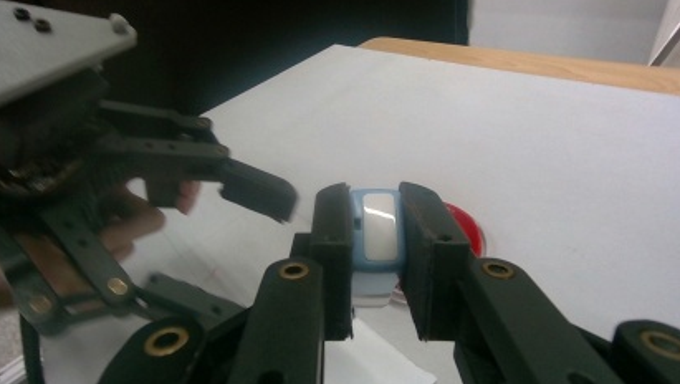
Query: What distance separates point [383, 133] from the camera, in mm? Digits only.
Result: 367
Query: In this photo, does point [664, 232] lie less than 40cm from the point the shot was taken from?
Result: yes
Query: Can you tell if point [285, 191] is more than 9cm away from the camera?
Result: yes
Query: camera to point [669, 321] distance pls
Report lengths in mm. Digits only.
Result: 177
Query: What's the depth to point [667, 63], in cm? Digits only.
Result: 144.2
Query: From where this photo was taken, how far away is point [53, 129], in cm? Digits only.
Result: 13.0
